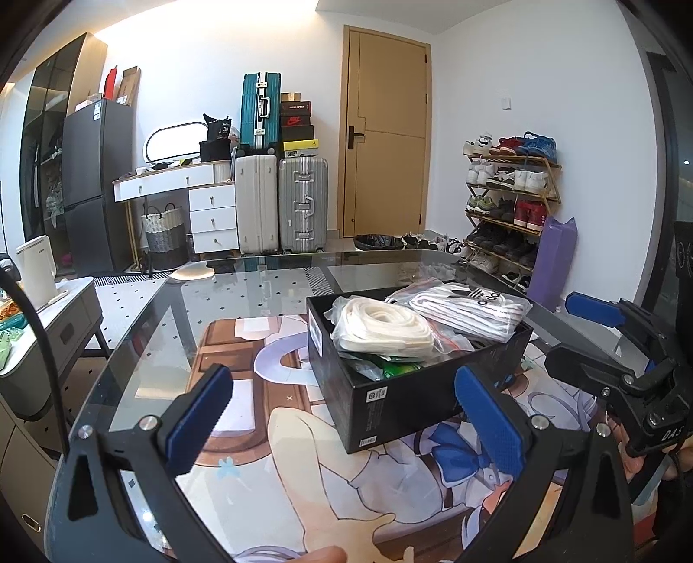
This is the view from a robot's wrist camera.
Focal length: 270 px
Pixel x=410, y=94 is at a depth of 6.7 ft.
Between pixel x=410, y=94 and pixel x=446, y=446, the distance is 9.2 ft.
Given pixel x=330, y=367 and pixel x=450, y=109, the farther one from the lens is pixel x=450, y=109.
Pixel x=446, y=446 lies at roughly 0.6 ft from the camera.
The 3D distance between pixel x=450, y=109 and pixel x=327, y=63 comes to 3.9 ft.
